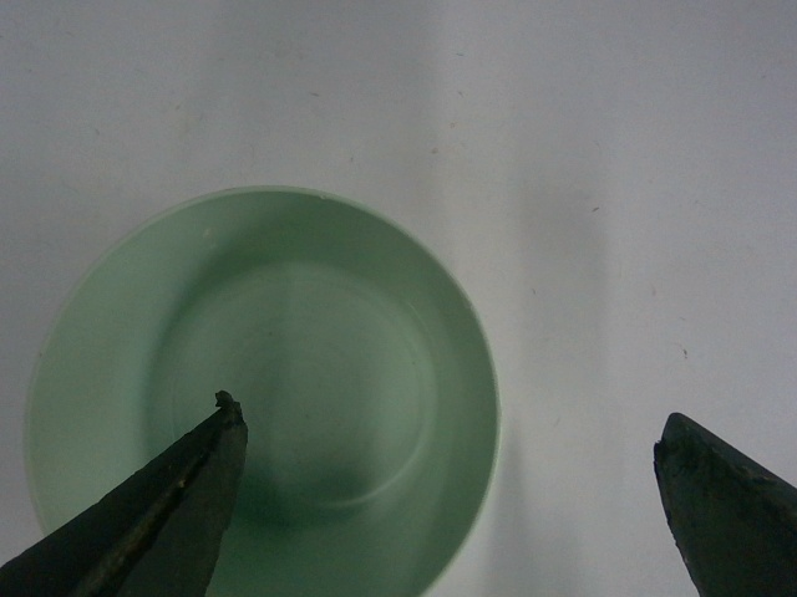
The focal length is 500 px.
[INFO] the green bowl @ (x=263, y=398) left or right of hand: Left
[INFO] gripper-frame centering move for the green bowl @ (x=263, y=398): Left 58 mm, down 38 mm
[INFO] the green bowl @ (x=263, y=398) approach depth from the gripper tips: 50 mm
